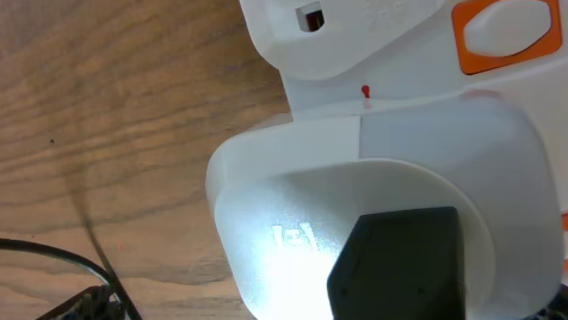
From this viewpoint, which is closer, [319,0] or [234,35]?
[319,0]

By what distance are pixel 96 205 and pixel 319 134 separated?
150 millimetres

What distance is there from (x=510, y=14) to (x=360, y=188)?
50 millimetres

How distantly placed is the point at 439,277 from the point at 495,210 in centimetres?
2.3

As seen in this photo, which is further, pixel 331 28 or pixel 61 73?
pixel 61 73

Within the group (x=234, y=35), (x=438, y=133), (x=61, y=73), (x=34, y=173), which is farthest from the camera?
(x=34, y=173)

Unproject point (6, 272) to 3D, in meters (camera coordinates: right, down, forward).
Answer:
(-0.169, 0.069, 0.236)

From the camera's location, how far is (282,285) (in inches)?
3.26

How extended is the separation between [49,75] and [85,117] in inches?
0.92

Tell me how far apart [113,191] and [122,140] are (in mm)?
27

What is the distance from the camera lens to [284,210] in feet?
0.243

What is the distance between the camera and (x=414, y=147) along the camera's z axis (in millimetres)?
64

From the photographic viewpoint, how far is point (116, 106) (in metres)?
0.159

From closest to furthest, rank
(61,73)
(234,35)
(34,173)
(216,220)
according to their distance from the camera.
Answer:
(216,220)
(234,35)
(61,73)
(34,173)

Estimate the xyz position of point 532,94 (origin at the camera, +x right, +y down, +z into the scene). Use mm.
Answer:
(54, -14, 83)

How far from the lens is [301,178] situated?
70mm

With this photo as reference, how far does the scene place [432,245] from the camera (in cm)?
5.1

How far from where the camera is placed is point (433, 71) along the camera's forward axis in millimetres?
86

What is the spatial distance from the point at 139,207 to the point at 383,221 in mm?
138

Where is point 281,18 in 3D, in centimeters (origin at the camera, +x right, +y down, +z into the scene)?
(-0.1, -3.4, 9.2)

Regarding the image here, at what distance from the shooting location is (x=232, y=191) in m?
0.079

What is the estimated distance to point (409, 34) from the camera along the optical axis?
84mm

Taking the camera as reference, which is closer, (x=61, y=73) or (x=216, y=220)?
(x=216, y=220)
